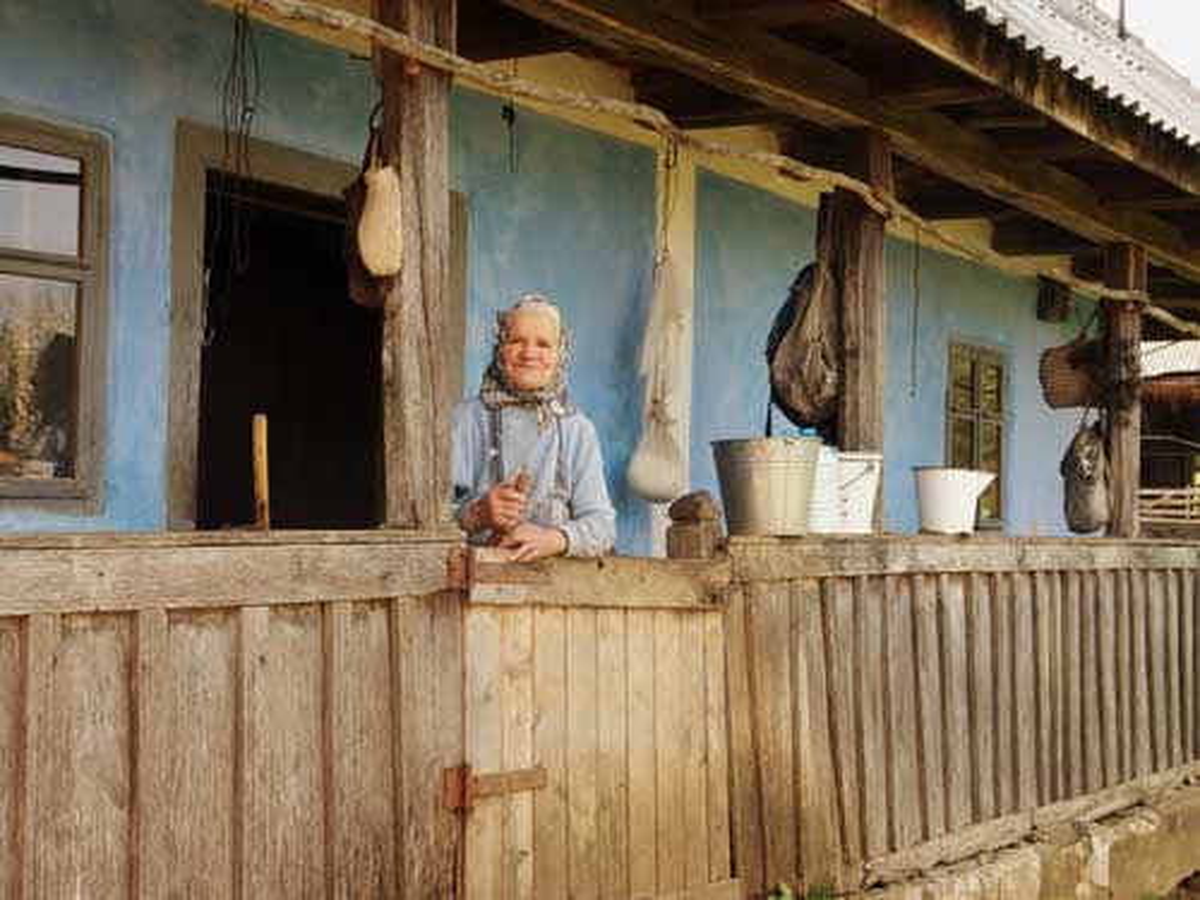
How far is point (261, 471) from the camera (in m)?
3.92
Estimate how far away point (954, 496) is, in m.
6.81
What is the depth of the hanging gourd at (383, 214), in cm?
432.8
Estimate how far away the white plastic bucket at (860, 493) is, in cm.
623.0
